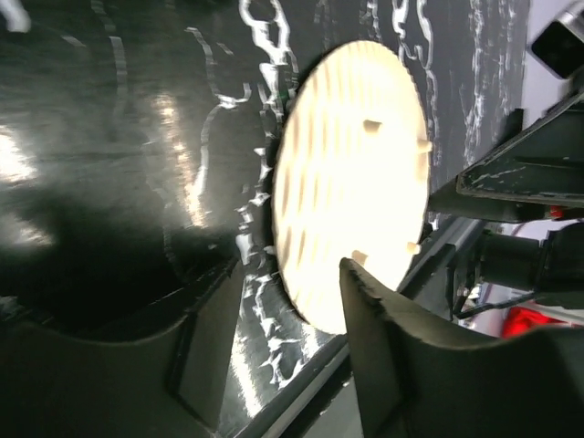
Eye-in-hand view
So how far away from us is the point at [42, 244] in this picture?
The image puts the point at [42, 244] at a depth of 9.8cm.

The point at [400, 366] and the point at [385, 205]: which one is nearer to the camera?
Weighing the point at [400, 366] against the point at [385, 205] for camera distance, the nearer is the point at [400, 366].

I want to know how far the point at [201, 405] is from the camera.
The z-distance from the camera to the point at [201, 405] is 9.0cm.

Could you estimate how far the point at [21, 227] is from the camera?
From the lens, the point at [21, 227] is about 9.4cm away.

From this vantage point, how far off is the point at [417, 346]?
Seen from the camera, the point at [417, 346] lies at a depth of 6.1cm.

